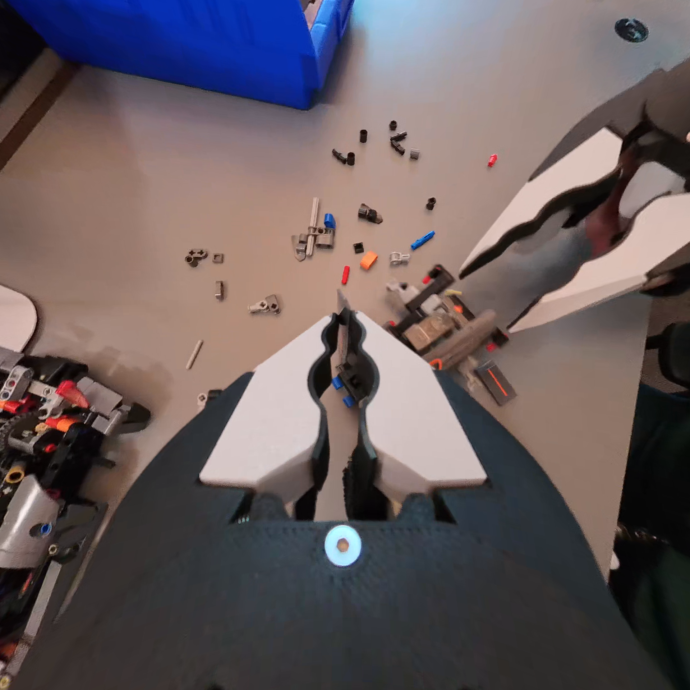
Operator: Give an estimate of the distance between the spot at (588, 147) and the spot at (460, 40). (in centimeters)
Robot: ~25.7cm
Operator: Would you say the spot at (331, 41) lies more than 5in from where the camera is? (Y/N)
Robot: Y
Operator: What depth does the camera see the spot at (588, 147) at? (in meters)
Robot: ~0.163m
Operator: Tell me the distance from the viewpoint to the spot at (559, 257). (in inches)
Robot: ~9.8in
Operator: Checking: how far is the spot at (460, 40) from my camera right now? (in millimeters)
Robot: ~307mm
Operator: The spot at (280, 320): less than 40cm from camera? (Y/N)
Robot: Y
